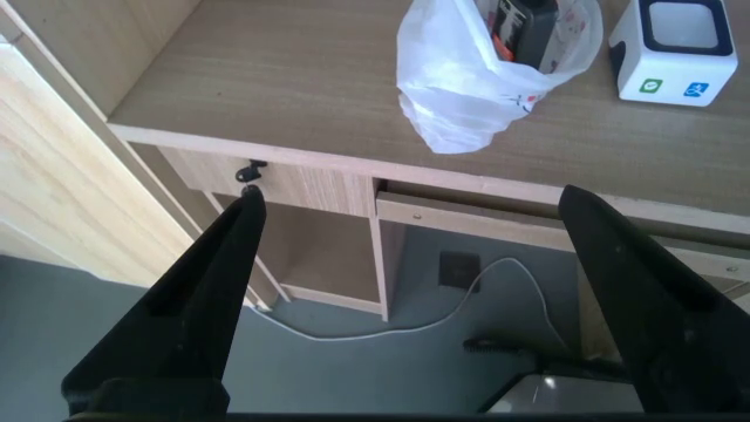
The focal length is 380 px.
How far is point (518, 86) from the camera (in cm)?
33.0
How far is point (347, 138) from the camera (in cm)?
42.3
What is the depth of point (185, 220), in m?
0.638
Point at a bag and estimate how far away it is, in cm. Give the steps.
Pixel: (470, 92)
Opposite edges: (397, 76), (572, 76)
Apparent span = 572 - 397 = 175 px
Actual span ~ 16.6 cm
Distance from the camera = focal length * actual span / apparent span = 380 * 16.6 / 175 = 36.0 cm
